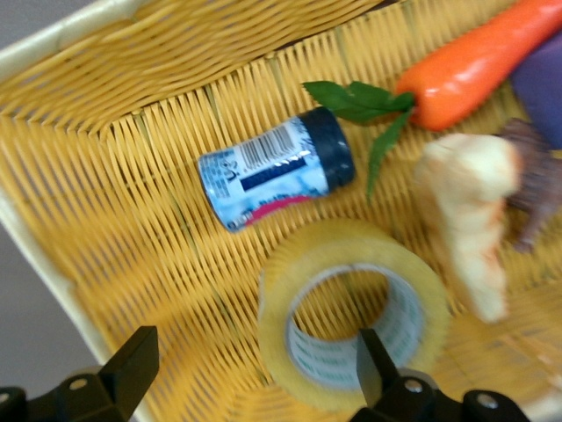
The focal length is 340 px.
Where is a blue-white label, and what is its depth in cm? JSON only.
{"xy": [272, 171], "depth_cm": 17.5}
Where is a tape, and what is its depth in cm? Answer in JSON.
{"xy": [313, 368], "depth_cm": 21.1}
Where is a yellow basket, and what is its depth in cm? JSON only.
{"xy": [135, 87], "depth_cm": 18.4}
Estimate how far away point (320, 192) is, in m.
0.185
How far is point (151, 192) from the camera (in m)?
0.221
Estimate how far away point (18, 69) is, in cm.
14.7
